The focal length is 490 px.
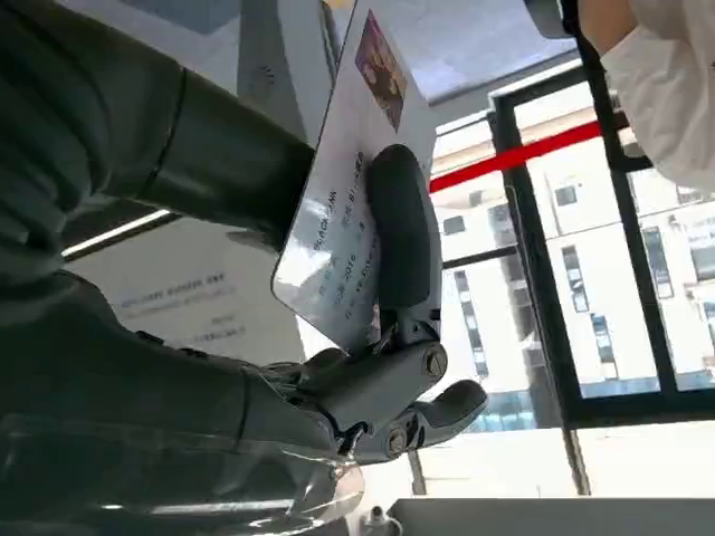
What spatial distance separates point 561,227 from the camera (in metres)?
3.307

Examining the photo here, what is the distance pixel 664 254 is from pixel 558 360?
0.991 metres

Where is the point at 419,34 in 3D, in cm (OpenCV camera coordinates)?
(30.8, -115.1, 235.6)

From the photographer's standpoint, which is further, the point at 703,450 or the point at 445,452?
the point at 445,452

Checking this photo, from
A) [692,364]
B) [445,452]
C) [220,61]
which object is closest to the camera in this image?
[220,61]

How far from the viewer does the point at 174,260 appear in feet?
11.447

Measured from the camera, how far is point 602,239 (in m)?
3.168

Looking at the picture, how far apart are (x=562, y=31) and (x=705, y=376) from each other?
285.3 centimetres

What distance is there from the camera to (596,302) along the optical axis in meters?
3.201

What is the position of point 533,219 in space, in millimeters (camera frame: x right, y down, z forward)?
(1240, -343, 3305)

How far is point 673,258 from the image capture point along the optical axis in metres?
2.935

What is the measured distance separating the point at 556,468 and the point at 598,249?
1.668m

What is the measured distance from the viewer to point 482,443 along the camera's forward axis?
3.787 m

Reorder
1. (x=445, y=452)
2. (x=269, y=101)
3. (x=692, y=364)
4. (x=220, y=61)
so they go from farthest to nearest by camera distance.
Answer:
1. (x=445, y=452)
2. (x=692, y=364)
3. (x=220, y=61)
4. (x=269, y=101)

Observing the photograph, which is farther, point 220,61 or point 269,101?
point 220,61

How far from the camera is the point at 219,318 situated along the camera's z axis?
3.316 metres

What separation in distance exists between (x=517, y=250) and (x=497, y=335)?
0.705 m

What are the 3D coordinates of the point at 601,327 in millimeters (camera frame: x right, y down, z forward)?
(1685, 412, 3188)

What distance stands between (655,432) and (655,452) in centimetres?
14.1

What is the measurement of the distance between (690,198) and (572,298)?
979mm

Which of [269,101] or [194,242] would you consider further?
[194,242]

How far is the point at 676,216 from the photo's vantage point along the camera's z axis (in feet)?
9.570

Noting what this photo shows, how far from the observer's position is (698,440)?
2.972 metres
